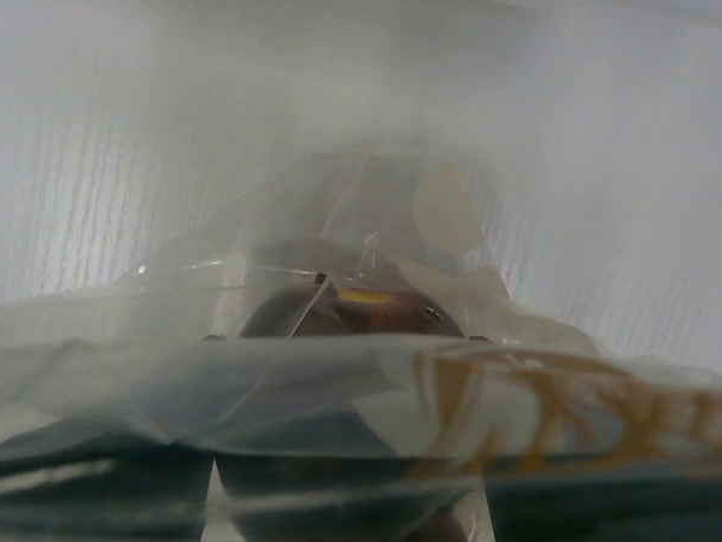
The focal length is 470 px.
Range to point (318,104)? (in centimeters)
17.8

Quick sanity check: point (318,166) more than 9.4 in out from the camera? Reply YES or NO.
NO

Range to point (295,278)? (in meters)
0.183

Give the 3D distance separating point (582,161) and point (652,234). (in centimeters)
4.1

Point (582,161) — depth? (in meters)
0.182

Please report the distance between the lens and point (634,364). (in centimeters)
18.9

